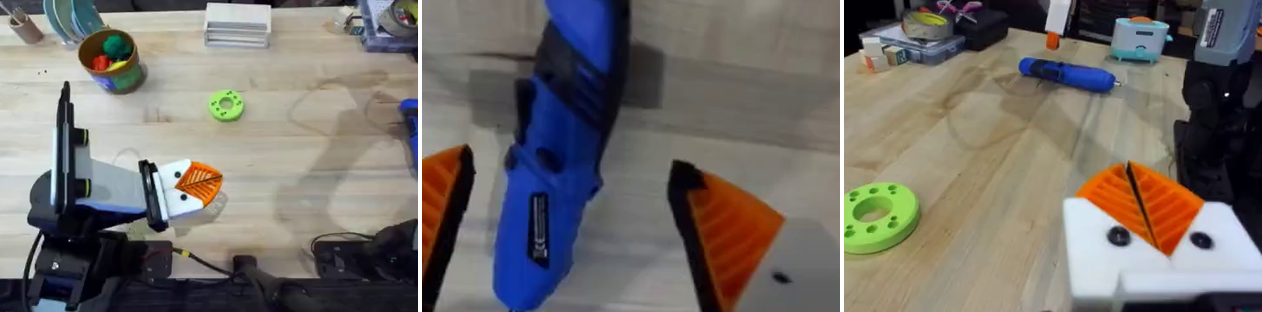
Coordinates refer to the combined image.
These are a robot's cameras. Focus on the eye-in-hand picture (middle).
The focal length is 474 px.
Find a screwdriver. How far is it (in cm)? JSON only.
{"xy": [562, 153], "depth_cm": 24.3}
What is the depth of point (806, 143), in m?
0.284
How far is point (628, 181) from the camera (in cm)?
29.6
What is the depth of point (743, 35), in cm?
25.5
